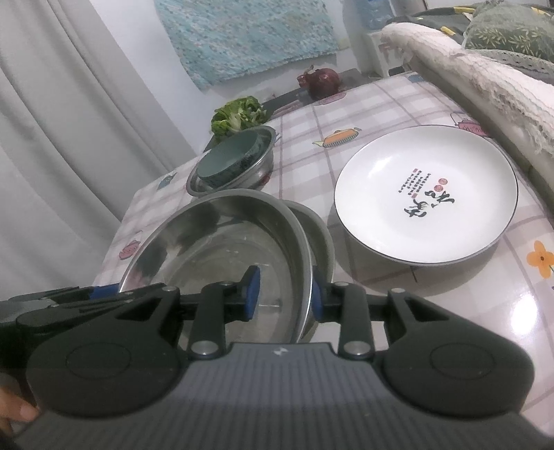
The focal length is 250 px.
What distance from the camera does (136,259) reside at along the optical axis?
20.4cm

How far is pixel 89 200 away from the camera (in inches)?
44.79

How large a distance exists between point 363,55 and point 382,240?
2041 mm

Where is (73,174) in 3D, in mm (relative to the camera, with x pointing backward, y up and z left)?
(-1050, 191, 1113)

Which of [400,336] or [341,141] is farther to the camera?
[341,141]

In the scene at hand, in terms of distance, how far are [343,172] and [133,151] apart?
5.776ft

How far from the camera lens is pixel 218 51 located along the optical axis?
1.752m

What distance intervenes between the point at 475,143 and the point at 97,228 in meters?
1.604

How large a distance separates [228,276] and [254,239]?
3.4cm

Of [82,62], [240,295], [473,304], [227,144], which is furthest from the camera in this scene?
[82,62]

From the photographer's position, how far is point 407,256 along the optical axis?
0.179 m

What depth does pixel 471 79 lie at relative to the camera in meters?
0.273

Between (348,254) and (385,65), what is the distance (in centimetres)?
186.1

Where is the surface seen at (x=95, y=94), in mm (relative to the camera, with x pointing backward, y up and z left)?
(-1283, 786, 1251)

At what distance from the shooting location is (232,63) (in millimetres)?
1822

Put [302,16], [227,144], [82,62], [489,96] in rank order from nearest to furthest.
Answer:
[489,96], [227,144], [82,62], [302,16]

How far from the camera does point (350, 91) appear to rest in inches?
19.70

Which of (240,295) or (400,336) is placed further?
(240,295)

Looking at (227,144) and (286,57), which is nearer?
(227,144)

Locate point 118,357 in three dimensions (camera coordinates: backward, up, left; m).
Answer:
(-0.044, -0.034, 0.038)

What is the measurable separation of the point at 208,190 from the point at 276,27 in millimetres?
1851

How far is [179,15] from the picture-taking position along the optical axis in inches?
60.14

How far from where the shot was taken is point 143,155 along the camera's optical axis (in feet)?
5.418
